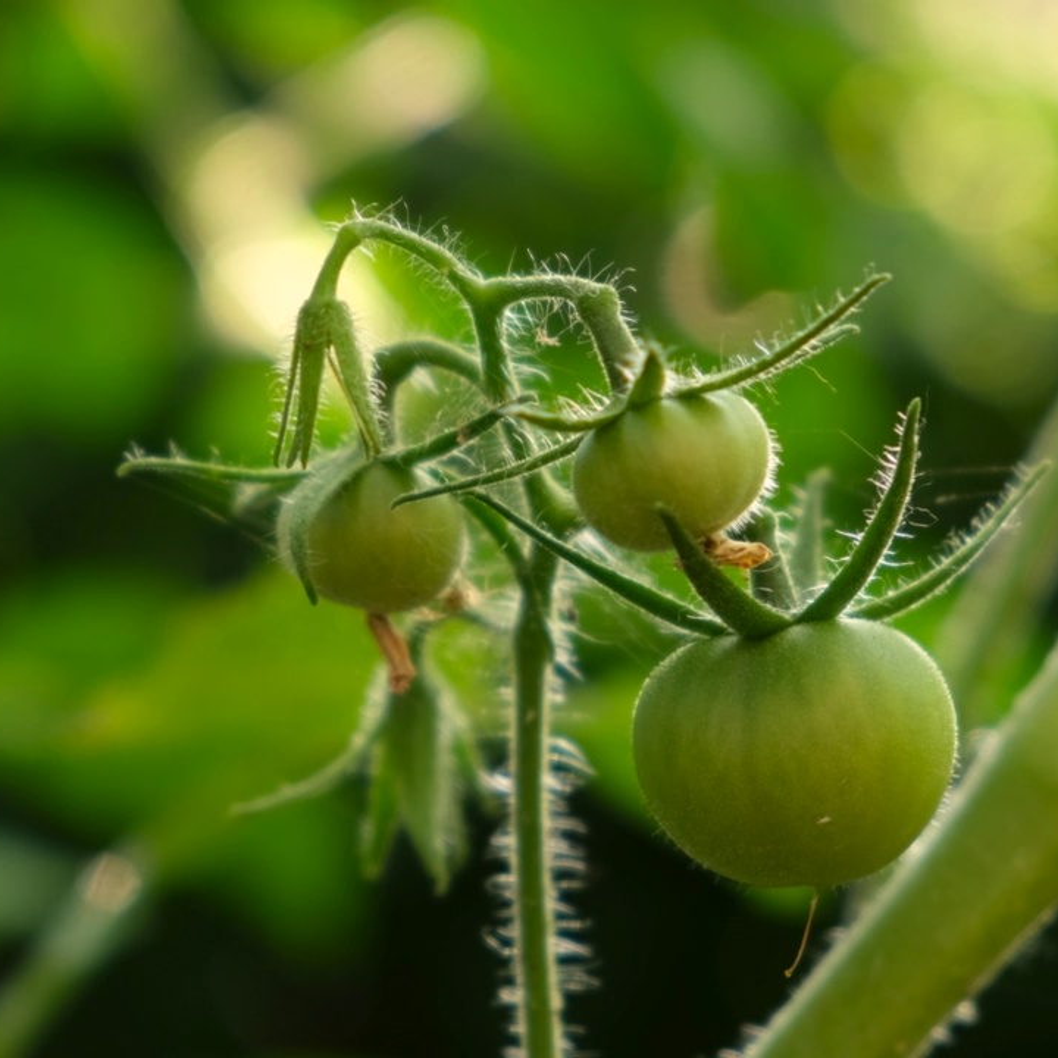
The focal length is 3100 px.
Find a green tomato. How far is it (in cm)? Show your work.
Pixel: (797, 751)
Endpoints: (639, 767), (955, 733)
Apparent size = √((955 - 639)² + (767 - 733)²) = 318 px
Physical size ≈ 2.5 cm
Distance = focal length · physical size / apparent size = 3100 · 2.5 / 318 = 24.4 cm
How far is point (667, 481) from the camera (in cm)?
24.1
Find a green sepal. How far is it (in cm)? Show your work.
Pixel: (607, 575)
Endpoints: (468, 494), (716, 635)
Apparent size = √((716 - 468)² + (635 - 494)²) = 285 px
Physical size ≈ 2.2 cm
Distance = focal length · physical size / apparent size = 3100 · 2.2 / 285 = 23.9 cm
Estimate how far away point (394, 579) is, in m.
0.258
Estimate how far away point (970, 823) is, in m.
0.297
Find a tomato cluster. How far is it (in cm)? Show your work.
Pixel: (645, 475)
Endpoints: (299, 324), (945, 783)
Apparent size = √((945 - 299)² + (783 - 324)²) = 792 px
Physical size ≈ 6.2 cm
Distance = focal length · physical size / apparent size = 3100 · 6.2 / 792 = 24.3 cm
